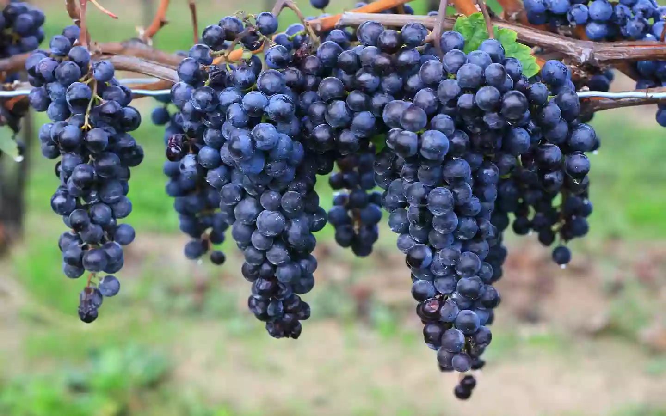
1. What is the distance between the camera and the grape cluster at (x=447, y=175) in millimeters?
571 millimeters from the camera.
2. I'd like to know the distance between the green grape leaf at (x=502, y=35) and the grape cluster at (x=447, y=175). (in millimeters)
Roughly 103 millimeters in a straight line.
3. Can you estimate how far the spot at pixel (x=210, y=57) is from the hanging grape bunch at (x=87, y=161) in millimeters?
Somewhere around 105 millimeters.
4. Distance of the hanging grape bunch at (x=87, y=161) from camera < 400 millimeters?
No
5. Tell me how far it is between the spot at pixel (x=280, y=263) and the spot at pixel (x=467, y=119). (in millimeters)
roughly 144 millimeters
